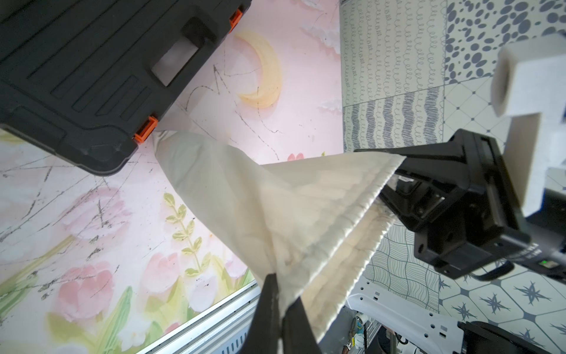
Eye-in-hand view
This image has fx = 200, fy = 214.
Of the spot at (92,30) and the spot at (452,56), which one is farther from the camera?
the spot at (452,56)

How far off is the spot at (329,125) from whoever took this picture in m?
0.631 metres

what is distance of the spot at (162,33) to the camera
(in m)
0.254 metres

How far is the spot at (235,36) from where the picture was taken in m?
0.403 metres

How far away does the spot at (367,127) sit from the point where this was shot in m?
0.693 metres

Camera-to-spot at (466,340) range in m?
0.303 metres

